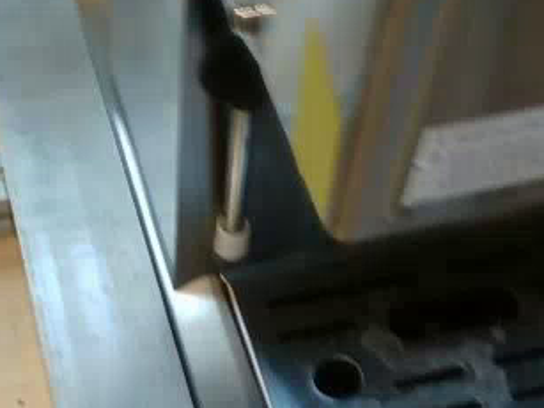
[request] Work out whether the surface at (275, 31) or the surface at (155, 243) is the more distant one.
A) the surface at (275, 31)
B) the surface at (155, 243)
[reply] B) the surface at (155, 243)
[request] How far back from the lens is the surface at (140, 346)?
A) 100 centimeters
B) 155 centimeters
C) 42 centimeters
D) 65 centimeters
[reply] C) 42 centimeters
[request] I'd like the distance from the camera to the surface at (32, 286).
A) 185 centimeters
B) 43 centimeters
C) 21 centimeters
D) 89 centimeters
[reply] B) 43 centimeters
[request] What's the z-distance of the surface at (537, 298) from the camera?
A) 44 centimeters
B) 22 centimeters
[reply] A) 44 centimeters
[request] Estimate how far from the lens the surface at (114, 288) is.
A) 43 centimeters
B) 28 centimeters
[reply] A) 43 centimeters
